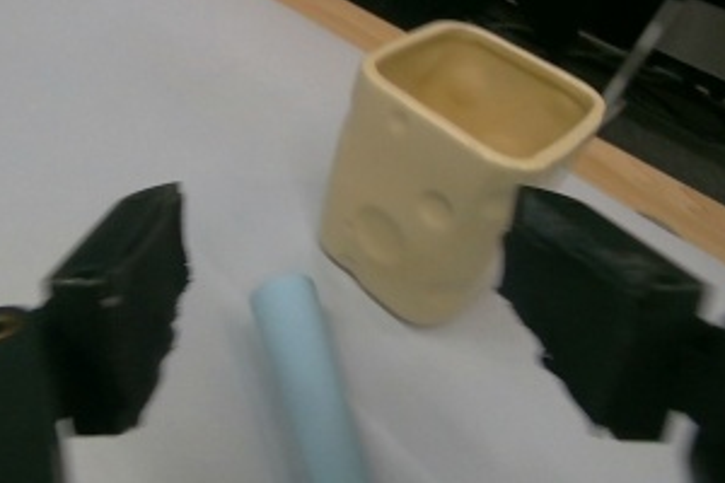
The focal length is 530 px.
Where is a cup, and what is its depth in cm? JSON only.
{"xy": [450, 175], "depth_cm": 18.8}
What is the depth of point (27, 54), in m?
0.363
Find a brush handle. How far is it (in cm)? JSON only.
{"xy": [305, 370], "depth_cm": 21.1}
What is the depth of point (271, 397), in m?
0.220
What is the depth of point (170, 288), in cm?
8.6
